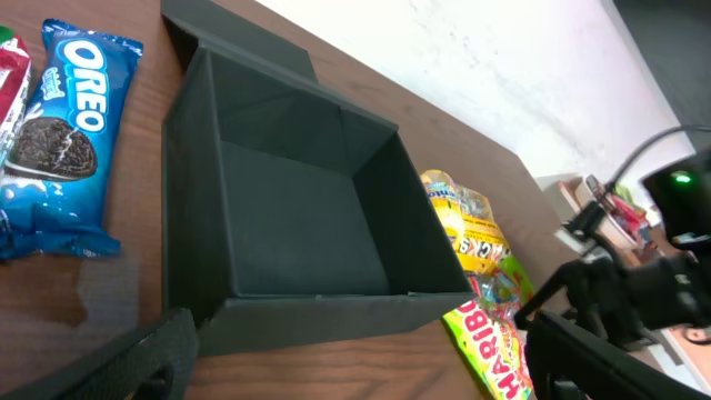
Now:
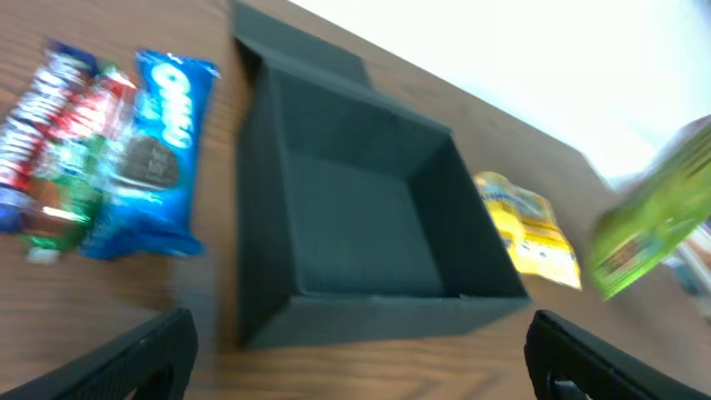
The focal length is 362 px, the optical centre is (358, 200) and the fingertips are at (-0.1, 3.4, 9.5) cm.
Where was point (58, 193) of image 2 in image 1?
out of view
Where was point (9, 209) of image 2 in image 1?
out of view
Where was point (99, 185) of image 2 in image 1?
out of view
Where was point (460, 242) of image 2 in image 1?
[406, 239]
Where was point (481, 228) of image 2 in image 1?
[427, 225]
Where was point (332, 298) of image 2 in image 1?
[272, 299]
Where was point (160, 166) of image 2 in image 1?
[66, 152]
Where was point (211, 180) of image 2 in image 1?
[134, 172]
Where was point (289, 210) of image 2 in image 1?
[223, 203]
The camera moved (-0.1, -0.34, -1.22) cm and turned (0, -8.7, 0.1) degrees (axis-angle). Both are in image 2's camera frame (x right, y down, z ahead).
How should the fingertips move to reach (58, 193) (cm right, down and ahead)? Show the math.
In image 1: out of view, so can't triangulate
Depth ≈ 18.4 cm
Right of the camera ≈ -15.5 cm
Down from the camera ≈ -0.4 cm
From the fingertips = (right, down, depth) − fingertips = (-15.5, -0.4, 18.4) − (-0.1, 3.4, 9.5) = (-15.4, -3.8, 8.9) cm
Would closing now pinch that exact spot? no
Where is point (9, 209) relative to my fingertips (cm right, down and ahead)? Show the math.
In image 1: out of view, so can't triangulate
Depth ≈ 17.4 cm
Right of the camera ≈ -17.0 cm
Down from the camera ≈ 0.4 cm
From the fingertips = (right, down, depth) − fingertips = (-17.0, 0.4, 17.4) − (-0.1, 3.4, 9.5) = (-16.9, -3.0, 7.9) cm
Would closing now pinch that exact spot? no
